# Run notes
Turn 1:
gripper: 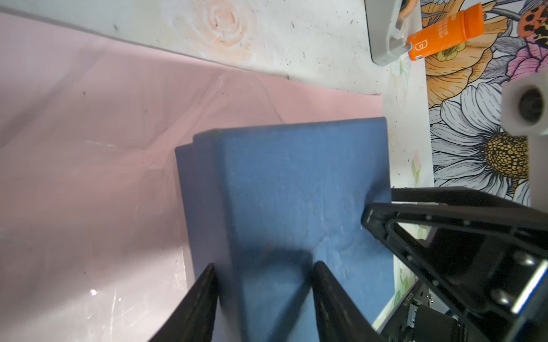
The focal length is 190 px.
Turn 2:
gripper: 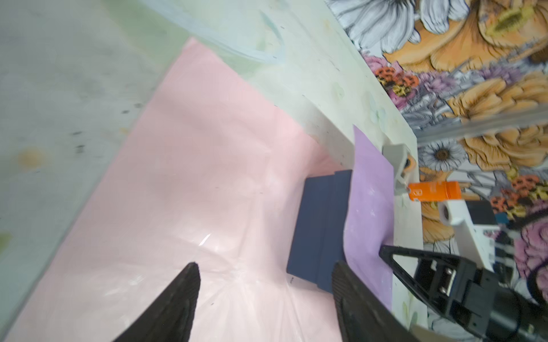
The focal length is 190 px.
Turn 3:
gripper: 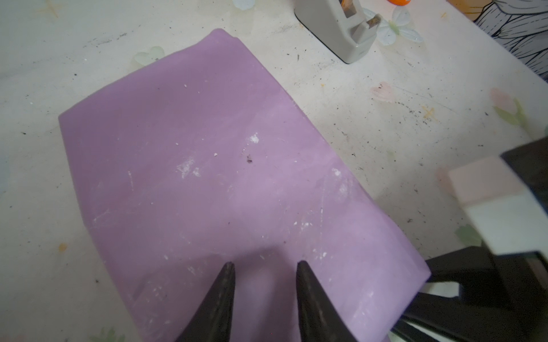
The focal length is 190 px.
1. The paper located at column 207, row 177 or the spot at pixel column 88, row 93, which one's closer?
the paper located at column 207, row 177
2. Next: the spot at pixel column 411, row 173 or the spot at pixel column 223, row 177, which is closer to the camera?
the spot at pixel column 223, row 177
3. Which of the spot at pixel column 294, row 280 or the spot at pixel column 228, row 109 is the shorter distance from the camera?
the spot at pixel column 294, row 280
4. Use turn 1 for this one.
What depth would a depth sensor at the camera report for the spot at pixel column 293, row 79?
8.3 inches
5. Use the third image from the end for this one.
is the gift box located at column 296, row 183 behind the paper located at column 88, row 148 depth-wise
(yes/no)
no
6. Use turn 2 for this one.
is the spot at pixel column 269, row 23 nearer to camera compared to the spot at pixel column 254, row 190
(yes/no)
no
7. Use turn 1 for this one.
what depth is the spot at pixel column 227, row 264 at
2.9 inches
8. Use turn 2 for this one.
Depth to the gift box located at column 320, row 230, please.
9.3 inches
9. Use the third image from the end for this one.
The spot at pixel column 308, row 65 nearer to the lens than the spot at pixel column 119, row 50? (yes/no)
no
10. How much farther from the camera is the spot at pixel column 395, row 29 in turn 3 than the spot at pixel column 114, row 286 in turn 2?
6.8 inches
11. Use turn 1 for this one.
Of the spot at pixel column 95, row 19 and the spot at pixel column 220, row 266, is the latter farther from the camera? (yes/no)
no
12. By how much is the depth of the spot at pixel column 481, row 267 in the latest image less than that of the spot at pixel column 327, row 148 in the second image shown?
8.9 inches
